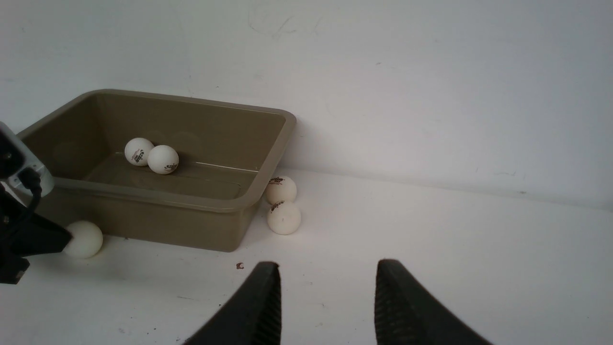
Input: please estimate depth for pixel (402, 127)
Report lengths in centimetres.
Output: Approximately 59.8 centimetres.
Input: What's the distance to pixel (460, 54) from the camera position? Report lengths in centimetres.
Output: Approximately 53.0 centimetres.
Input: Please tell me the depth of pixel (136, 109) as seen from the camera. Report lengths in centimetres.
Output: Approximately 61.7 centimetres.
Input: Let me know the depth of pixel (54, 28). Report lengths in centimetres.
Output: Approximately 60.5 centimetres.
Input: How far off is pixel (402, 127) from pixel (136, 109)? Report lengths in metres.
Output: Approximately 0.374 metres.
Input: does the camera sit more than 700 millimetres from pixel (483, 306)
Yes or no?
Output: No.
